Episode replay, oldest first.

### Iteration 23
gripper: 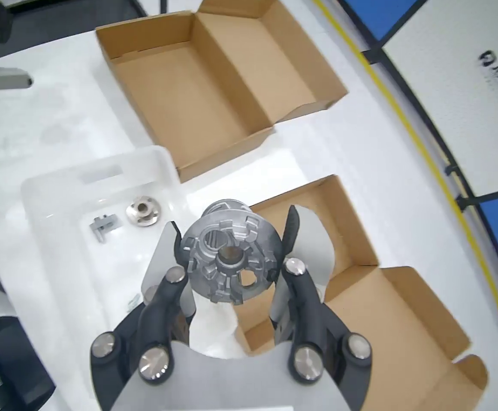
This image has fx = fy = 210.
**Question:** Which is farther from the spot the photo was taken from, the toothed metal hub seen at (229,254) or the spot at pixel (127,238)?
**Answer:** the spot at pixel (127,238)

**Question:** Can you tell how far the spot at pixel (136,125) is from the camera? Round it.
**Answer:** 39 centimetres

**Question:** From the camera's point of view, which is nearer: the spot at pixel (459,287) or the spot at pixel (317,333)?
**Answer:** the spot at pixel (317,333)


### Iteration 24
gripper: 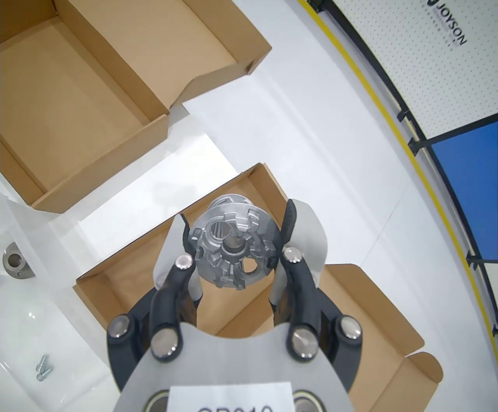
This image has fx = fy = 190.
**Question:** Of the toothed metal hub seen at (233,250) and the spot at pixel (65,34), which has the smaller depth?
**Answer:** the toothed metal hub seen at (233,250)

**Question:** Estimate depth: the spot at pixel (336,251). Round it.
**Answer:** 108 centimetres

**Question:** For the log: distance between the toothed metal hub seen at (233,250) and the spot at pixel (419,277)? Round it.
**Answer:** 180 centimetres

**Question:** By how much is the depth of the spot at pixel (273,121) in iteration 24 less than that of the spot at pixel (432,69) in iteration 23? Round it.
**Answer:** 25 centimetres

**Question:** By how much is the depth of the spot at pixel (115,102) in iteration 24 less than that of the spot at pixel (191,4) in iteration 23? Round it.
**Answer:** 89 centimetres


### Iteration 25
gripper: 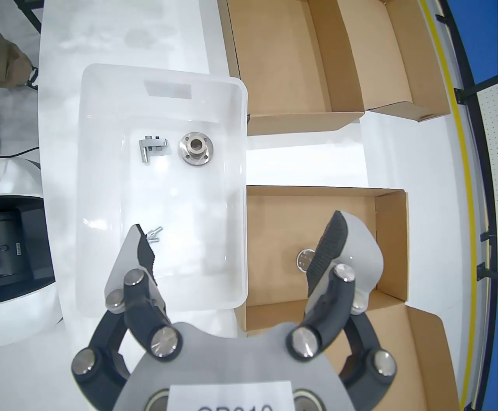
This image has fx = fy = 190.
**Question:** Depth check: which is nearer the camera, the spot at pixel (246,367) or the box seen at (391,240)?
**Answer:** the spot at pixel (246,367)

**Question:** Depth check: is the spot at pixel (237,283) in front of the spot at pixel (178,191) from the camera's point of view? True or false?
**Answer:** true


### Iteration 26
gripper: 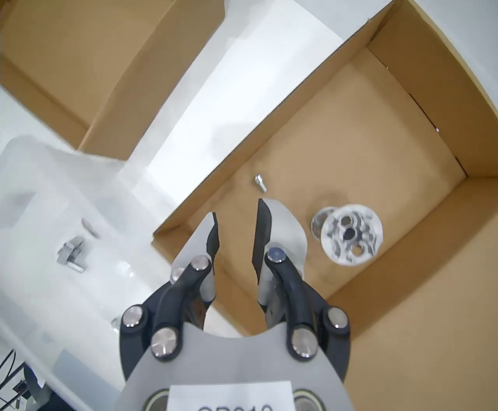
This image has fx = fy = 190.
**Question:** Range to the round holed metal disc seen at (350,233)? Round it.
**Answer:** 18 centimetres

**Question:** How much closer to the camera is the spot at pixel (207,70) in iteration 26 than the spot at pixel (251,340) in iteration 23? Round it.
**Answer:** 12 centimetres

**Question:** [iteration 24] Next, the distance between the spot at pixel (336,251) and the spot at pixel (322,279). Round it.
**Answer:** 88 centimetres

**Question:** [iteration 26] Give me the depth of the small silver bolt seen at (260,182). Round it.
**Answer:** 22 centimetres

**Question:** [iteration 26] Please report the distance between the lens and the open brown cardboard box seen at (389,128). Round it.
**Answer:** 21 centimetres

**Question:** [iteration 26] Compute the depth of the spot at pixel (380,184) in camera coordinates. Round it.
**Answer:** 22 centimetres

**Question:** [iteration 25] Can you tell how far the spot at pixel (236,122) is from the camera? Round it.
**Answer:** 26 centimetres

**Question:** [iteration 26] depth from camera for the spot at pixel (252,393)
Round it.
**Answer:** 5 centimetres

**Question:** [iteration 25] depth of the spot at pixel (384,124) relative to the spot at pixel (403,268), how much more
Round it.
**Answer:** 74 centimetres

